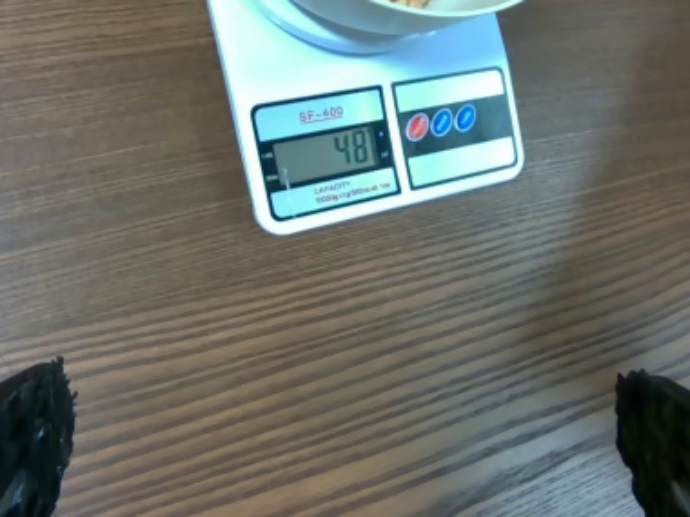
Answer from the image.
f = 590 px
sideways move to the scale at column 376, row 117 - 0.8 centimeters right.
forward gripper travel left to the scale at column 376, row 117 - 21.0 centimeters.
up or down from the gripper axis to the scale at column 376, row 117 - Down.
